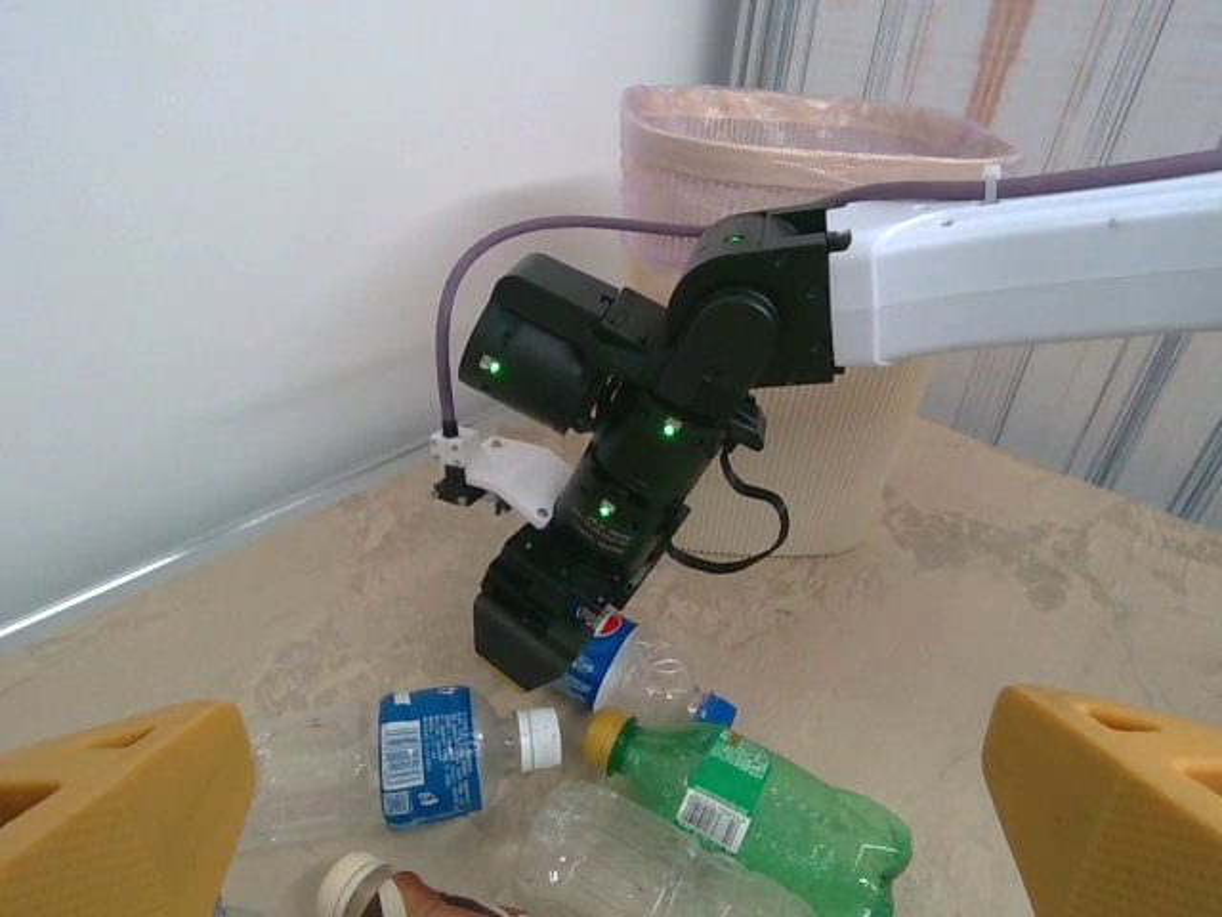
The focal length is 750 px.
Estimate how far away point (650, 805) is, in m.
0.360
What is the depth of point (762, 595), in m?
0.542
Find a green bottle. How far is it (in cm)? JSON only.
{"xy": [795, 830], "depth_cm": 33.4}
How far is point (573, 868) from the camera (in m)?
0.314
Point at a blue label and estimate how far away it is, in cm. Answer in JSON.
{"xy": [426, 726], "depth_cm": 35.9}
